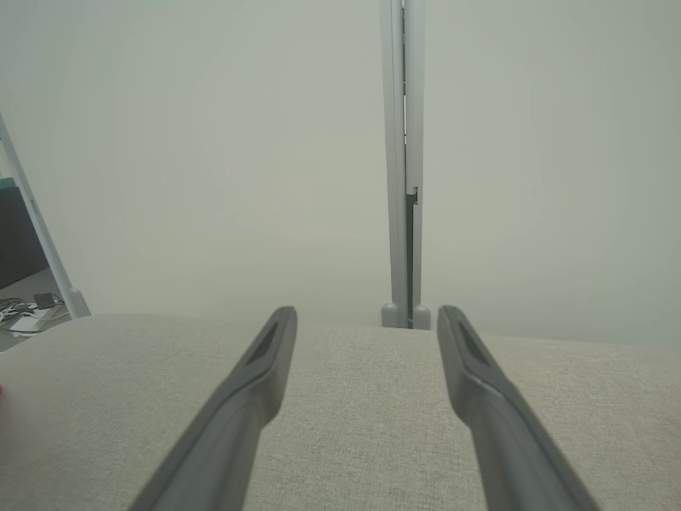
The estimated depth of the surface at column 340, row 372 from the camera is 38.3 centimeters.
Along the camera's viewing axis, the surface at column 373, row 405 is 32.8 centimeters out.
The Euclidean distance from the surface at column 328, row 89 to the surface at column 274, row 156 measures 17.2 centimeters.
